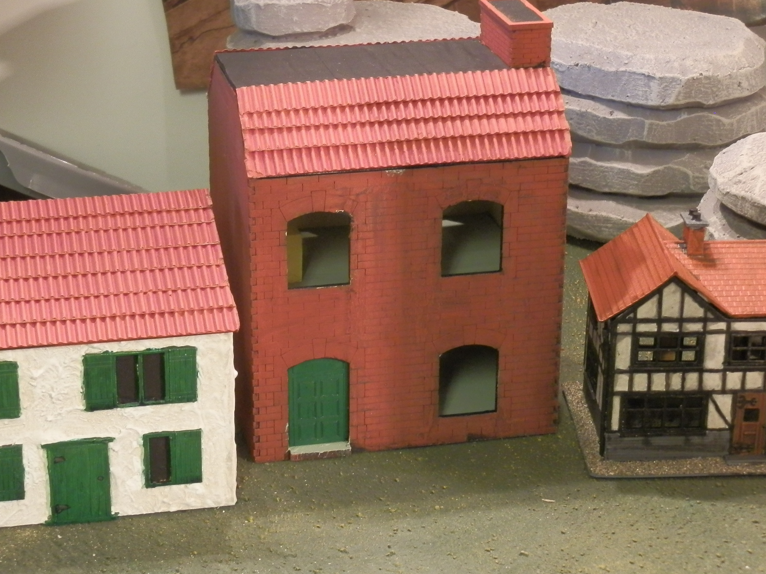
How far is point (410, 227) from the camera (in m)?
0.752
